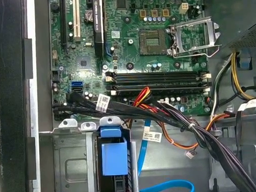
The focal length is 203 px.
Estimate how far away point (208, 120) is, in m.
0.319
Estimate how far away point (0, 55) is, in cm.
14.7
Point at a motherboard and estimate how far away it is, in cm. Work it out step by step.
Position in the image: (154, 45)
Opposite edges: (51, 57), (206, 57)
Size in pixels = 206 - 51 = 155 px
Actual size ≈ 24.0 cm
Distance from the camera = focal length * actual size / size in pixels = 203 * 24.0 / 155 = 31.4 cm
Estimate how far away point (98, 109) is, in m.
0.240
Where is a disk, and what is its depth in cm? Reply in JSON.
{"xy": [114, 159], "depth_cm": 16.5}
